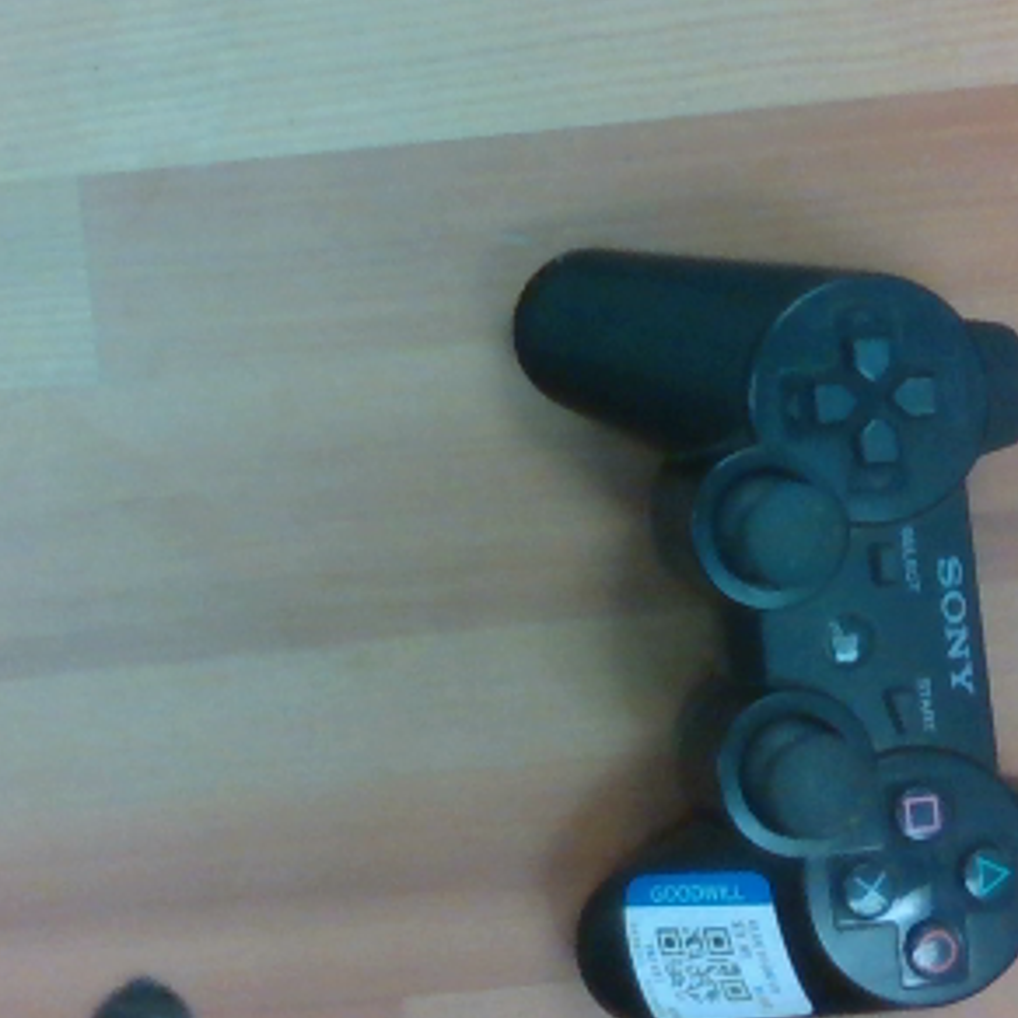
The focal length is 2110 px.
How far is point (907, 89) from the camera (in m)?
0.43
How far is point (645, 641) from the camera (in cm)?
43.4
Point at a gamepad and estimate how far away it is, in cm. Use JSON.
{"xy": [858, 865], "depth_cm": 37.8}
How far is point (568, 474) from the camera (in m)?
0.43
